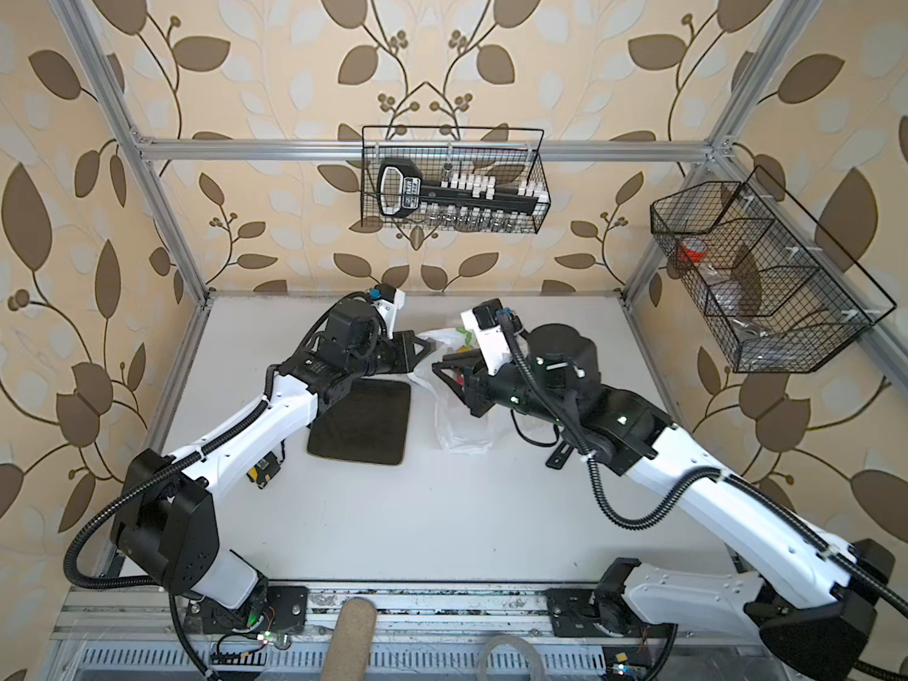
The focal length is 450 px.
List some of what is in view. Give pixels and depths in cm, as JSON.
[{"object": "side wire basket", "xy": [781, 296], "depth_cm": 73.8}, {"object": "red item in basket", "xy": [691, 249], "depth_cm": 89.5}]
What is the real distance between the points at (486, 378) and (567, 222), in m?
0.686
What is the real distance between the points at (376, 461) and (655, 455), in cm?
55.8
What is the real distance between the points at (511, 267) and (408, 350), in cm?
62.1
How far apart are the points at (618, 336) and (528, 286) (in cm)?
26.2
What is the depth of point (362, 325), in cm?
62.2
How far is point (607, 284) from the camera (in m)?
1.235
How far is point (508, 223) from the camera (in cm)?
89.6
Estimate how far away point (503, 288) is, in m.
1.254
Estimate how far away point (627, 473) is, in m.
0.478
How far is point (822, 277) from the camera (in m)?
0.677
